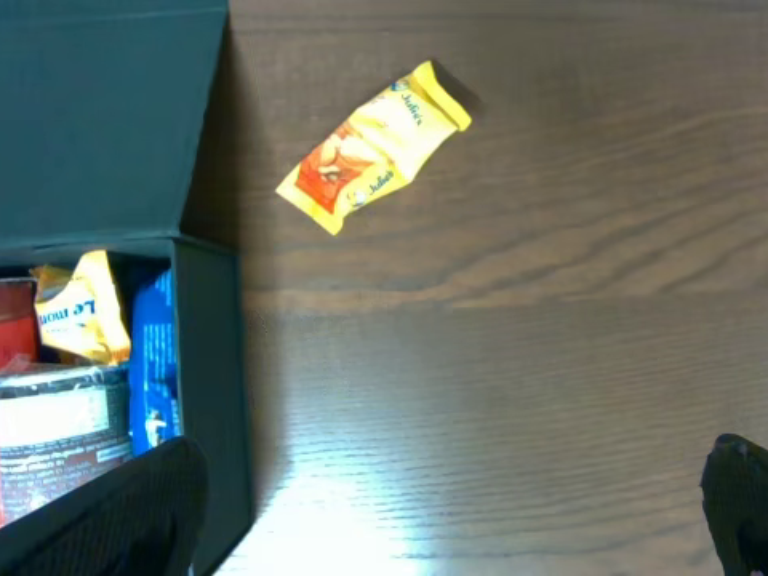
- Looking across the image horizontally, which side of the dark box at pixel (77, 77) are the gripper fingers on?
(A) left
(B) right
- (B) right
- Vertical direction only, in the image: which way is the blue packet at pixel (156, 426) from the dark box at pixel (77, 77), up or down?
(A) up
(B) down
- (B) down
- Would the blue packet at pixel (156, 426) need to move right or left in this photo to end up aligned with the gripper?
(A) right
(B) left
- (A) right
